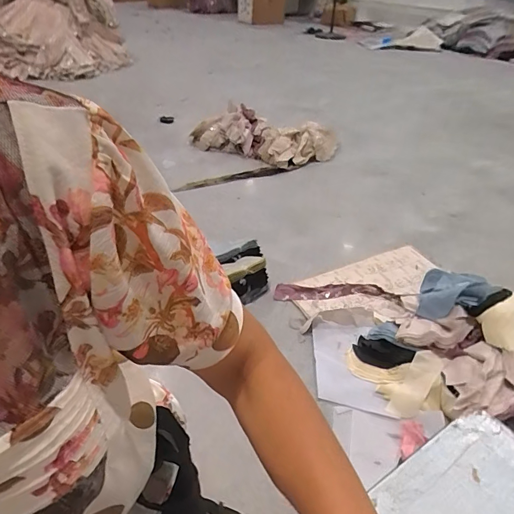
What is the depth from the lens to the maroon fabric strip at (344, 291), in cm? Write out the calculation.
Edges: (273, 292), (400, 296)
Physical span across the view ≈ 38.0 cm
Span in pixels = √((400 - 273)² + (296 - 292)²) = 127 px
Focal length ≈ 390 px
Depth = focal length × physical span / span in pixels = 390 × 38.0 / 127 = 116.7 cm
